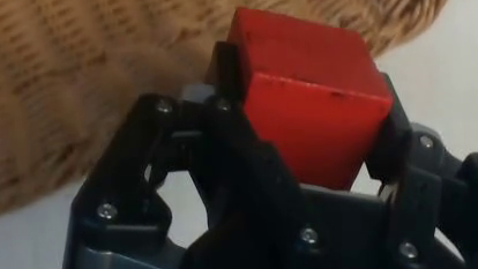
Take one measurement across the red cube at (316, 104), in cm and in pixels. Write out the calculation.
True size ≈ 4.2 cm
Edges: (244, 88), (384, 119)
Size in the image = √((384 − 244)² + (119 − 88)²) = 143 px
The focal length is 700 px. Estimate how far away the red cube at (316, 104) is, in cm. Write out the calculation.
Distance from the camera = focal length × true size / size in the image = 700 × 4.2 / 143 = 20.6 cm
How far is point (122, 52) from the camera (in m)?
0.351
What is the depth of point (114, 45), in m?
0.351
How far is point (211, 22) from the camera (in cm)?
35.8
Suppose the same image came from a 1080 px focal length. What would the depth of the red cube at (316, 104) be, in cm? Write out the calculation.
Distance from the camera = focal length × true size / size in the image = 1080 × 4.2 / 143 = 31.7 cm
